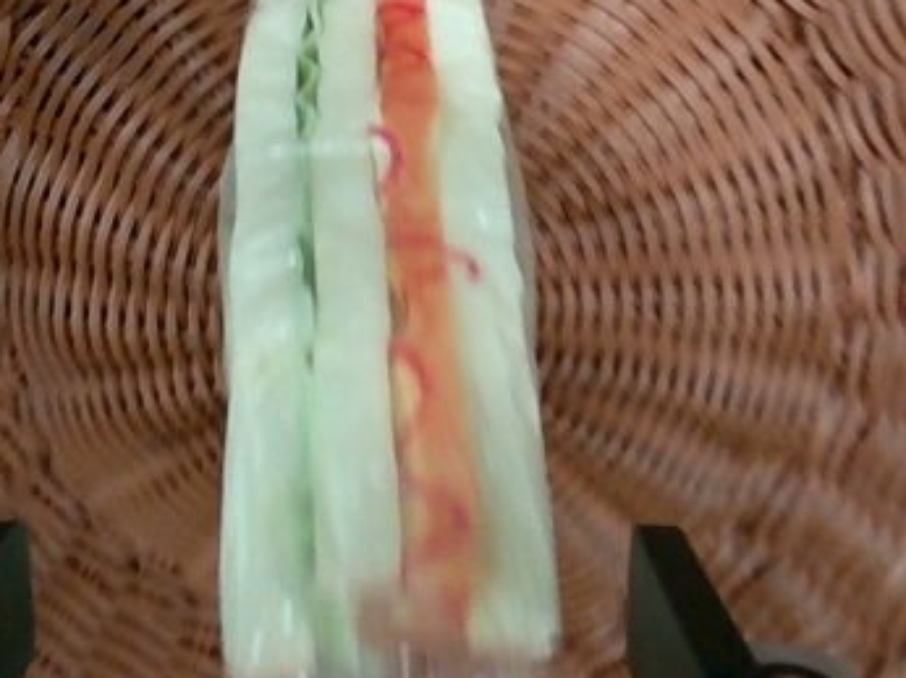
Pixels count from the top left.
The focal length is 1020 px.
Which direction, left or right, aligns the end effector with the basket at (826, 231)? Answer in a sentence.
The basket is positioned to the gripper's right.
You're looking through the wrist camera. How would you move to aim straight at the sandwich? Answer in a sentence.
Aiming the tool tip at the sandwich without moving forward requires 0.7 cm right and 3.2 cm up.
Teleop check — nudging the hand 5.9 cm forward, would it still be short of the basket? Yes or no?
yes
Determine the axial distance between the fingertips and the sandwich. Answer in a sentence.
The approach-axis offset between the TCP and the sandwich is 0.6 cm.
If I want the jaws centered on the basket vertically in the wrist view, how far up or down do I go? Answer in a sentence.
In the gripper's frame, the basket sits relative to its pointing line, up or down, at 3.5 cm up.
